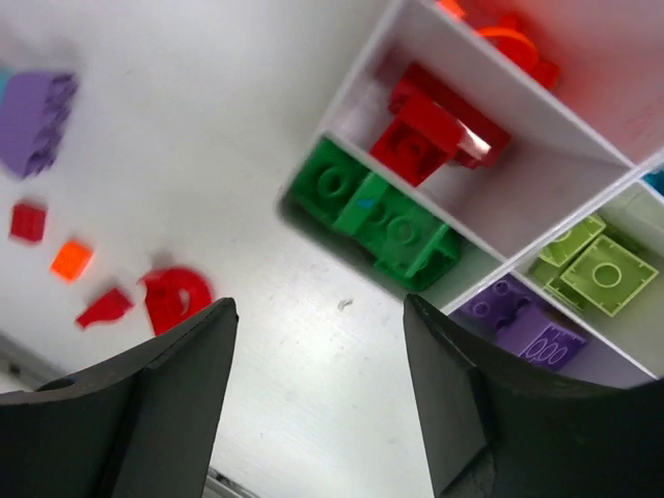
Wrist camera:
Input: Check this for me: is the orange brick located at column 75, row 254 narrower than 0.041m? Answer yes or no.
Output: yes
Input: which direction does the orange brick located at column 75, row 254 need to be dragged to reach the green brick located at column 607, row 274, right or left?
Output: right
